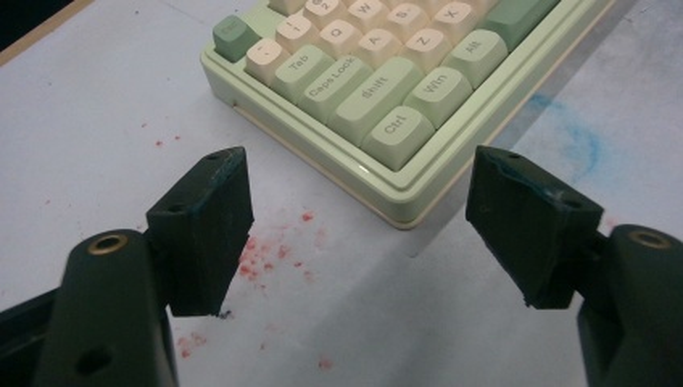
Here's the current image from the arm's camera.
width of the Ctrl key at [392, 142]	2.2 cm
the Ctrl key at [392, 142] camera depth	12.2 cm
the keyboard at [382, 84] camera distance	13.7 cm
